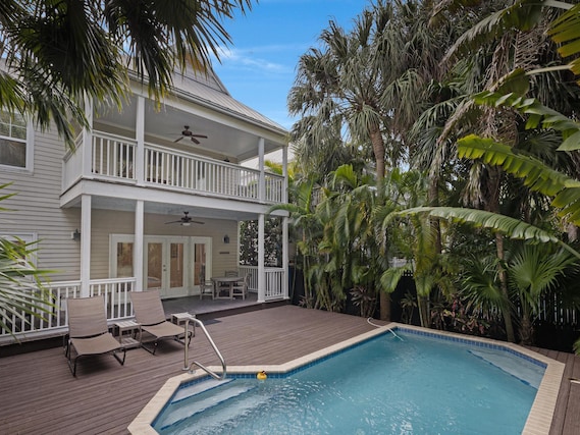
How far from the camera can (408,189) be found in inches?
331

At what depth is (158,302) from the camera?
7327 millimetres

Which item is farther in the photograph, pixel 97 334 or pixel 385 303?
pixel 385 303

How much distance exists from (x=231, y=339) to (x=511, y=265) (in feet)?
20.8

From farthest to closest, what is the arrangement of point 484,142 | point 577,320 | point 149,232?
point 149,232
point 577,320
point 484,142

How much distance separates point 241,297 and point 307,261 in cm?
284

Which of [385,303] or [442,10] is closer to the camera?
[442,10]

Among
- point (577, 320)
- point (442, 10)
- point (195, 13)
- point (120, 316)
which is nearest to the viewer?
point (195, 13)

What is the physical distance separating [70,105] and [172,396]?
544 centimetres

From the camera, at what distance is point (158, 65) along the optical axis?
4.26m

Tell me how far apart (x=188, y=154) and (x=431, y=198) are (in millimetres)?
6633

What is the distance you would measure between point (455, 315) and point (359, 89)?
6.57 m

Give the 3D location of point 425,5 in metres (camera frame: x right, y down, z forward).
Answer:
(3.40, -5.33, 8.00)

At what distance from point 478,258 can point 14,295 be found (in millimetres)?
8341

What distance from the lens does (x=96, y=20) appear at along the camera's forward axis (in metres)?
4.12

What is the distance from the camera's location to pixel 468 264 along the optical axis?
7.22 meters

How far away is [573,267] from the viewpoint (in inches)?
253

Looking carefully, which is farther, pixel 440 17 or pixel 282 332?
pixel 282 332

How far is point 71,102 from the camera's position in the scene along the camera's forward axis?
594 cm

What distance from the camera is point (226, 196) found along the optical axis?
9650 mm

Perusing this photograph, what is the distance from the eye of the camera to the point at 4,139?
829 cm

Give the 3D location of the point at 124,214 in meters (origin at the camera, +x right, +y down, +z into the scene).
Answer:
(-5.49, -0.10, 10.46)

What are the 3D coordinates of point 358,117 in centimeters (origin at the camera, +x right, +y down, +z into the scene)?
(193, -282, 898)
